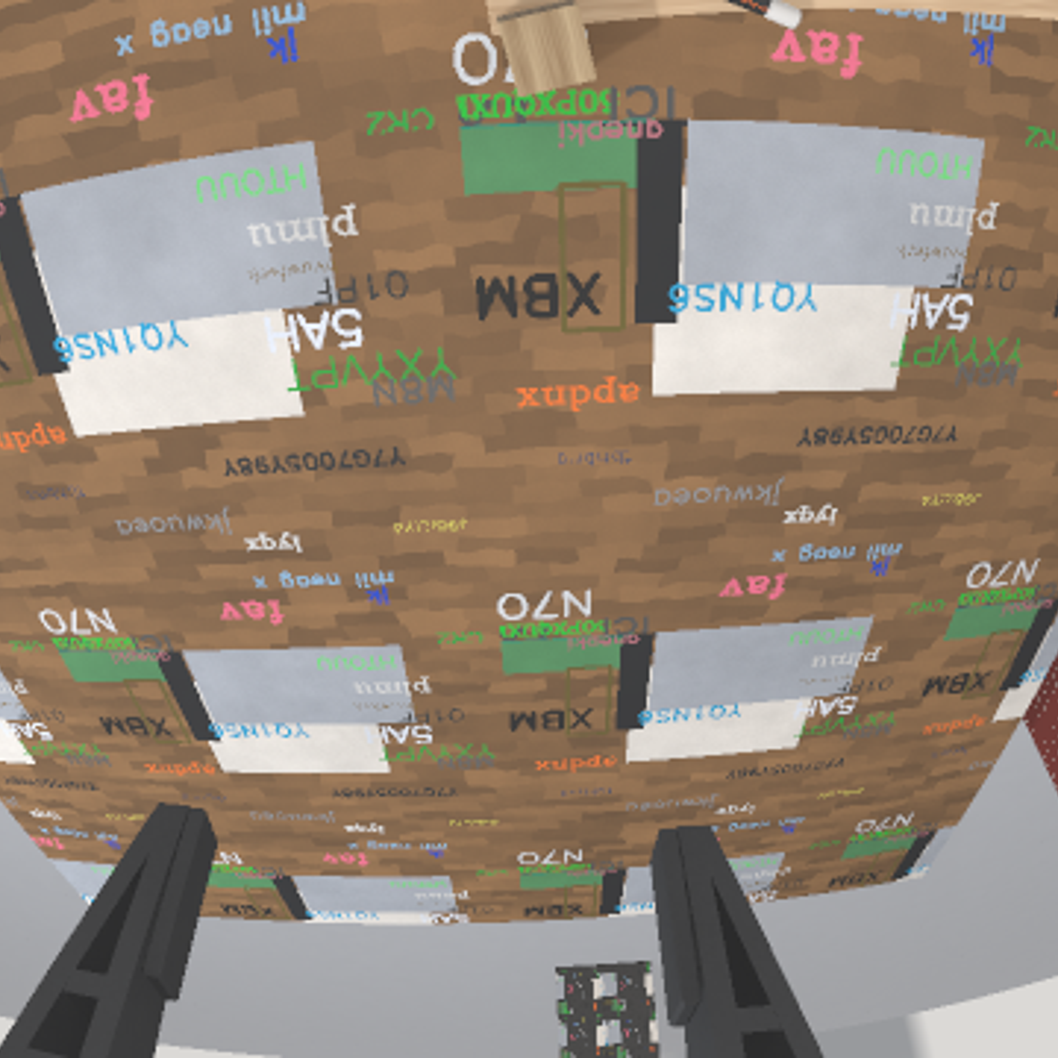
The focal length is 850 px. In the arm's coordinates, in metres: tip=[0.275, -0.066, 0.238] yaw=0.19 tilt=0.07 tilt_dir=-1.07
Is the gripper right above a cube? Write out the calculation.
Cube: at (548, 48)
Where the gripper would land: (468, 192)
Gap right in the image: about 0.026 m
Gap up in the image: about 0.061 m
Image right, in the arm's axes = (cos(yaw), sin(yaw)) = (cos(0.19), sin(0.19)) = (0.982, 0.189)
Image up, in the arm's axes = (-sin(yaw), cos(yaw)) = (-0.189, 0.982)
Move = gap right * image right + gap up * image up = 0.026 * (0.982, 0.189) + 0.061 * (-0.189, 0.982) = (0.014, 0.065) m
New position = tip + move = (0.275, -0.066) + (0.014, 0.065) = (0.289, -0.001) m
Length of the move = sqrt(0.014^2 + 0.065^2) = 0.066 m
Lined up (within 0.02 m)? 0.066 >= 0.02, so no
